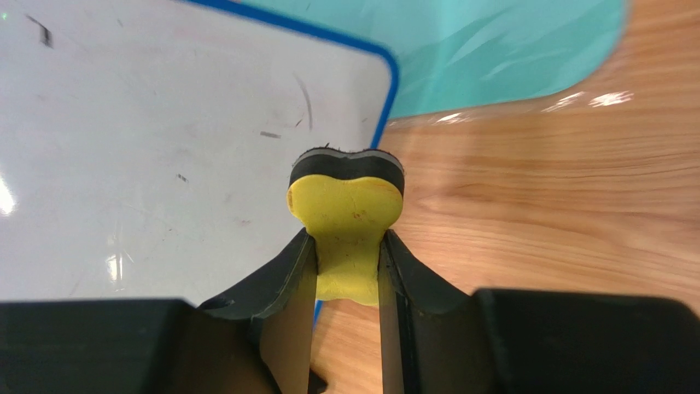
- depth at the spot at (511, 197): 196 millimetres.
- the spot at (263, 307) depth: 71 millimetres.
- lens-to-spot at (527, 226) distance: 193 millimetres.
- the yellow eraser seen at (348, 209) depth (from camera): 117 millimetres.
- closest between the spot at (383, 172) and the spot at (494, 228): The spot at (383, 172).
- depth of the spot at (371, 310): 264 millimetres.
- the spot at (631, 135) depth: 162 millimetres.
